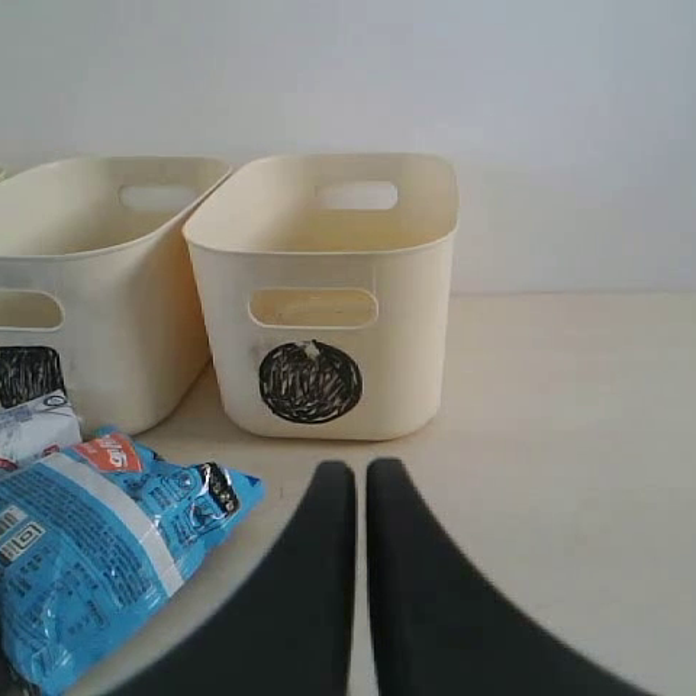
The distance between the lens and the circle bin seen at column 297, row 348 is 0.45 metres.
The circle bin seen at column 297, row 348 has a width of 0.16 metres.
